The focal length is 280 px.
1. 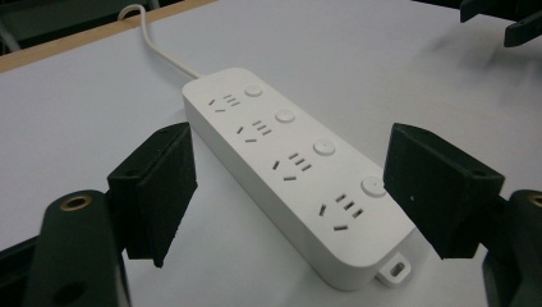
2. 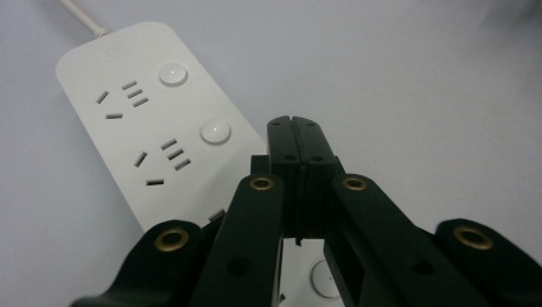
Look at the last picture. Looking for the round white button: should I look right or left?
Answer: left
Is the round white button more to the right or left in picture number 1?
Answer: right
